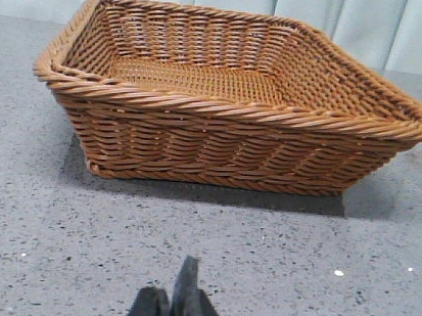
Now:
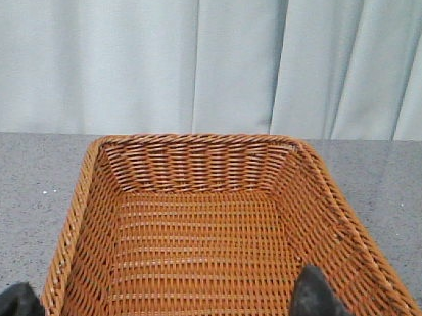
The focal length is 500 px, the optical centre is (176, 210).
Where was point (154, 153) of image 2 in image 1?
[155, 20]
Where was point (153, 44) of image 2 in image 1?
out of view
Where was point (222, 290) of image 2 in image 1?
hidden
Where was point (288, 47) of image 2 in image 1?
out of view
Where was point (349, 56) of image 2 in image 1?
out of view
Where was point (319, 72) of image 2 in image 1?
out of view
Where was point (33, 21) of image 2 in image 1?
out of view
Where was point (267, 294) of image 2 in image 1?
hidden
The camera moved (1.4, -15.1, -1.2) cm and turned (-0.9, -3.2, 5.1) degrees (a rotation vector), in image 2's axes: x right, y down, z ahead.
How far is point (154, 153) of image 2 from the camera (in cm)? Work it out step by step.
In image 1: (155, 20)
Lens distortion: small
Corrected for the turn = (155, 20) rotated by (0.9, 3.2, -5.1) degrees = (166, 13)
Parallax in y = 13 - 153 = -140 px
Pixels from centre = 13 - 210 = -197 px
Depth = (focal length * move down - pixels from centre * move ahead) / parallax = (500 * (-15.1) - (-197) * (-1.2)) / (-140) = (-7550 - 236.4) / (-140) = -7786.4 / (-140) = 55.6 cm
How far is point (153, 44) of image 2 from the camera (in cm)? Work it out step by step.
In image 1: out of view, so can't triangulate
Depth by eye: about 67.3 cm
